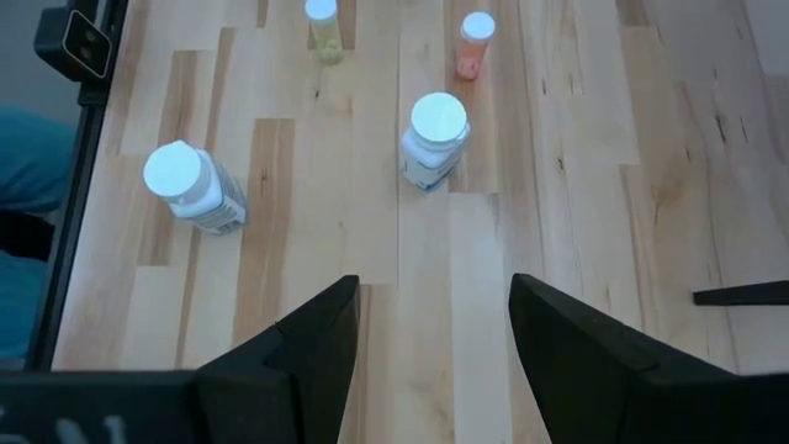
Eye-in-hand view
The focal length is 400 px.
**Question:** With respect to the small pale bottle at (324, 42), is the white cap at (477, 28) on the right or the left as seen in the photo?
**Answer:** right

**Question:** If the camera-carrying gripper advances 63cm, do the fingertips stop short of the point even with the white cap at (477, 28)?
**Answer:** no

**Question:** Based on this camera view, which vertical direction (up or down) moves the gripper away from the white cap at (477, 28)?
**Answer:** down

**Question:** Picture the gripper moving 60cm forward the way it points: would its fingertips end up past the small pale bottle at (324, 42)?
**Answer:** yes

